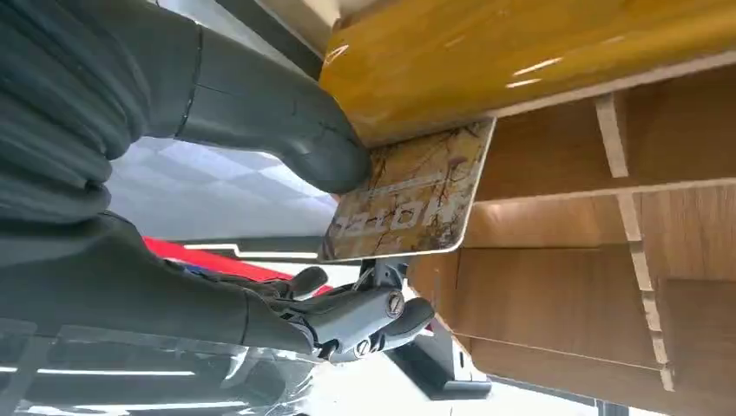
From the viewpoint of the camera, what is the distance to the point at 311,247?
399.3cm

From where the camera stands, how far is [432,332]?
1237 mm

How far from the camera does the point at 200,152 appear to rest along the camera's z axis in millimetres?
2384
